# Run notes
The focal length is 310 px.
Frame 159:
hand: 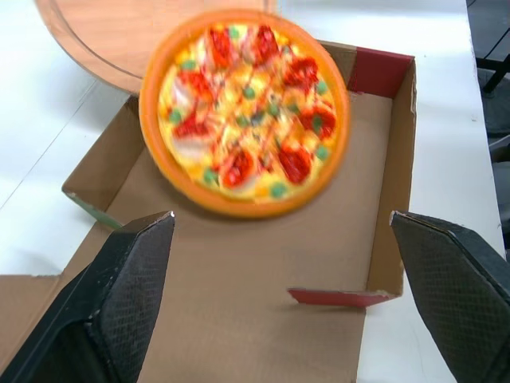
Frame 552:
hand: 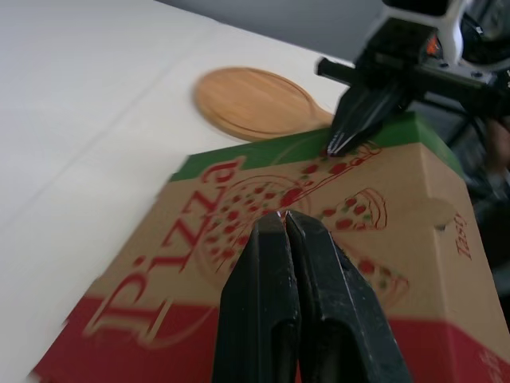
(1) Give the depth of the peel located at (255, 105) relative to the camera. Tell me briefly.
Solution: The peel located at (255, 105) sits about 48.6 cm away.
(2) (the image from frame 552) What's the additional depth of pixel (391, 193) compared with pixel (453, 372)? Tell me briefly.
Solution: Roughly 6.1 cm farther from the camera.
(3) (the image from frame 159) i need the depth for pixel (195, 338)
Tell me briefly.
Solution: About 20.9 cm.
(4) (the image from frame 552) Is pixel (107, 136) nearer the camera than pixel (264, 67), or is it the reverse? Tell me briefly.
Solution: Pixel (107, 136), by the look of it.
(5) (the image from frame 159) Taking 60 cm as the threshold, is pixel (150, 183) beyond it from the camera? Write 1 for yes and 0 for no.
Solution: 0
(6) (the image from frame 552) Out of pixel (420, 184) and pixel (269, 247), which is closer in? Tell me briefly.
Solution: The closer one is pixel (269, 247).
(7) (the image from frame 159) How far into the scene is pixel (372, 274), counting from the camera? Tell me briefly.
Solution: Close to 22.1 cm.
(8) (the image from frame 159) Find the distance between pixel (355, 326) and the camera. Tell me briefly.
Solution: Close to 21.0 cm.
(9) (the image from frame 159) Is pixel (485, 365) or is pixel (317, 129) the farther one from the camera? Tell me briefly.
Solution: Pixel (317, 129).
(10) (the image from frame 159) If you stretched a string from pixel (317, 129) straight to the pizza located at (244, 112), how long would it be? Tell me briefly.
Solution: Straight line: 6.0 cm.
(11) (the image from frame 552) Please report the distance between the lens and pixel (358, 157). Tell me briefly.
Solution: It's roughly 18.5 cm from the lens.
